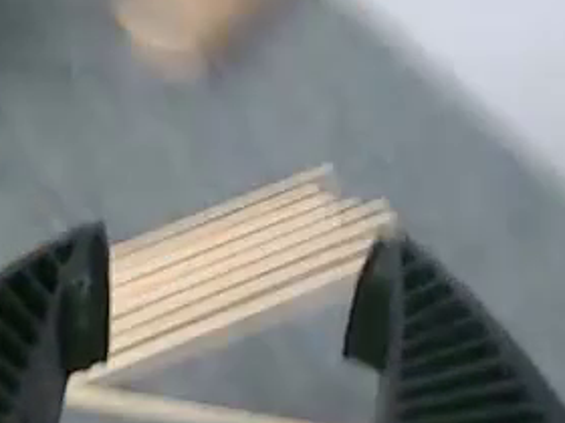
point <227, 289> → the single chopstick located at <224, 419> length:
6 centimetres.
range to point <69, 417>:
37 centimetres.
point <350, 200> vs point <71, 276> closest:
Point <71, 276>.
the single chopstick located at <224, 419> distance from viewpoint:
40 centimetres.
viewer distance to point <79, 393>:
37 centimetres.
